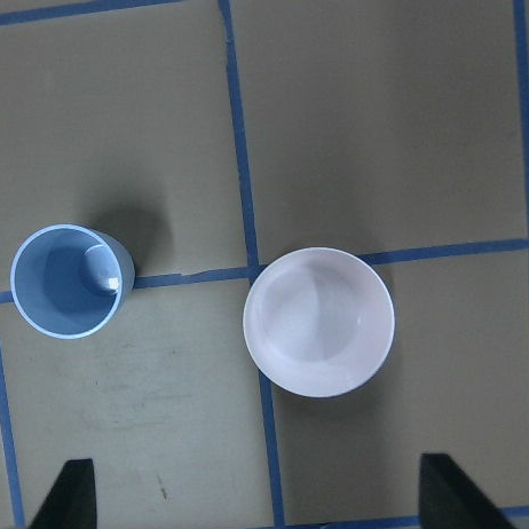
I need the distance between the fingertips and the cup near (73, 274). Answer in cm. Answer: 33.9 centimeters
